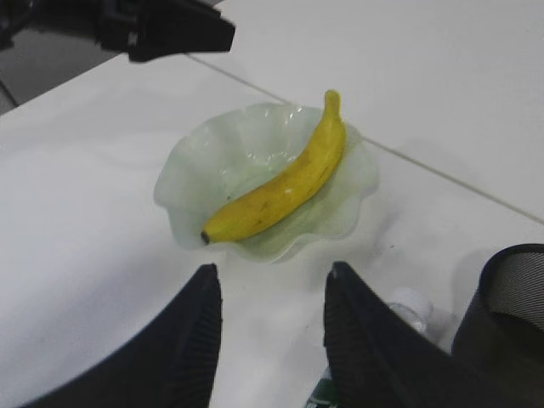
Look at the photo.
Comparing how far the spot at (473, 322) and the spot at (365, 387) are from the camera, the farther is the spot at (473, 322).
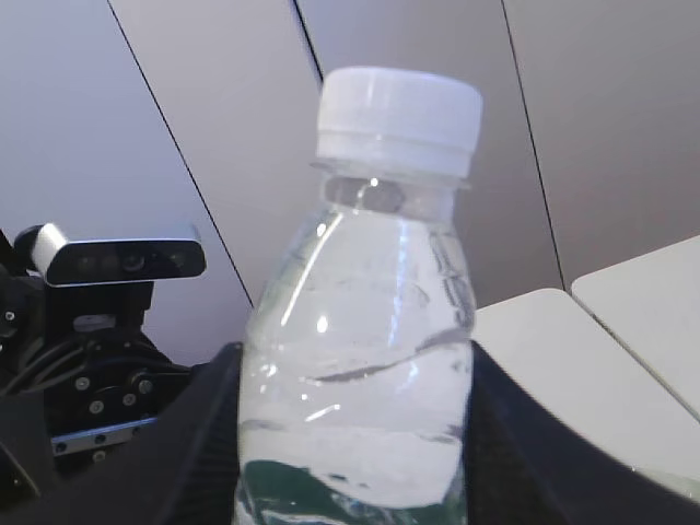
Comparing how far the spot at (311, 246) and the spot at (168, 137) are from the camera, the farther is the spot at (168, 137).
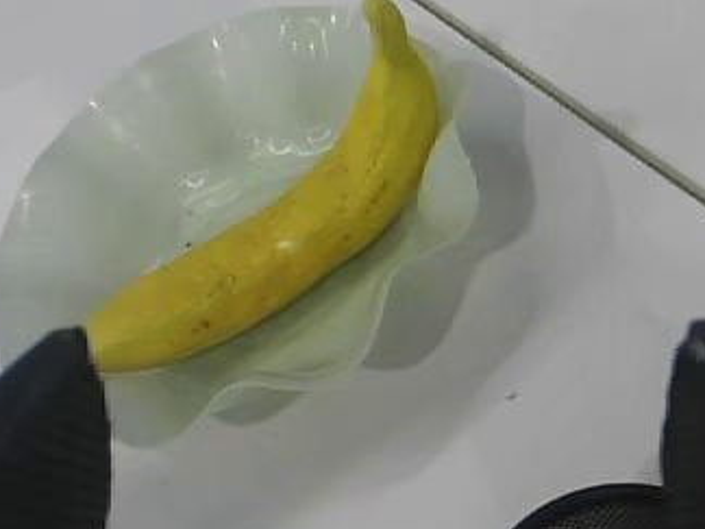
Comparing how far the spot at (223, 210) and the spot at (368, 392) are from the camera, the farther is the spot at (223, 210).
